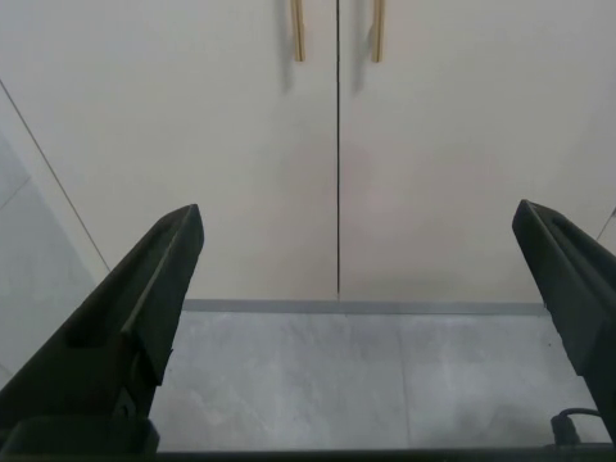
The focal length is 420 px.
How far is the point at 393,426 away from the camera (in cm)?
70.6

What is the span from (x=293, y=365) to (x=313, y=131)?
468mm

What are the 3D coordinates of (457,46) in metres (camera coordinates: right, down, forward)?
(0.166, -0.205, 0.457)

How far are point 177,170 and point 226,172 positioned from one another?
6.8 centimetres

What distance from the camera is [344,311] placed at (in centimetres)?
87.3

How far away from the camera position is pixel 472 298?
0.751 meters

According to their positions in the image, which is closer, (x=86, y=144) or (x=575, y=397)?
(x=86, y=144)

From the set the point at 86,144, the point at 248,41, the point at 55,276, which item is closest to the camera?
the point at 248,41

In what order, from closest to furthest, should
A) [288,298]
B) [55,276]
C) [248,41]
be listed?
[248,41] < [55,276] < [288,298]

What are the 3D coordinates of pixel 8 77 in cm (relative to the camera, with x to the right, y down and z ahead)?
(-36.0, -18.4, 51.6)

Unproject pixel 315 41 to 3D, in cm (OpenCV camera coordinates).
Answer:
(0.8, -20.9, 46.4)

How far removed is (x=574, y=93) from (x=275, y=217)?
1.400 ft

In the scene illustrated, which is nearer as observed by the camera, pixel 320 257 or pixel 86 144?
pixel 86 144

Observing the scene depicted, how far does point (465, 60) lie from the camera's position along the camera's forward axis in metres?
0.467

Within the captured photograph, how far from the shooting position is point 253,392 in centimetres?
77.0

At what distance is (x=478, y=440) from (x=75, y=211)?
2.454ft

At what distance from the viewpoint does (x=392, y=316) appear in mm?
868

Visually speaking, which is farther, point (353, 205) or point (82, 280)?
point (82, 280)

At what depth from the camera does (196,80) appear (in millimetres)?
503

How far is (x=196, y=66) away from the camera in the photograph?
491 mm

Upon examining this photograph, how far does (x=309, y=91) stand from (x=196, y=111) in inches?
5.66

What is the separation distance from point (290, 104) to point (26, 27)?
0.989ft

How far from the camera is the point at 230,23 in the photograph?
458 mm
